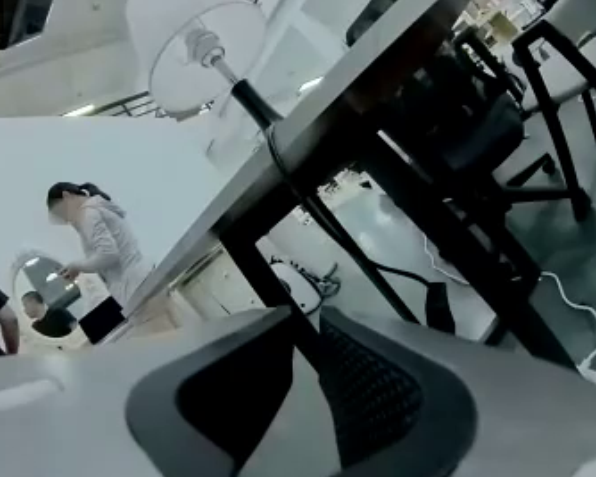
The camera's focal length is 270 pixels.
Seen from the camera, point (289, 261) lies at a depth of 1.99 m.
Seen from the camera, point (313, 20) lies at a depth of 2.56 m.
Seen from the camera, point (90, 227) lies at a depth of 1.11 m.
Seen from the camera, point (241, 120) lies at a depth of 4.21 m.
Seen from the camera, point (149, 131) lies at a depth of 2.29 m.
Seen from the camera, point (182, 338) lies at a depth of 0.09 m.
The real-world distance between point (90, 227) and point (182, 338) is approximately 1.38 m.
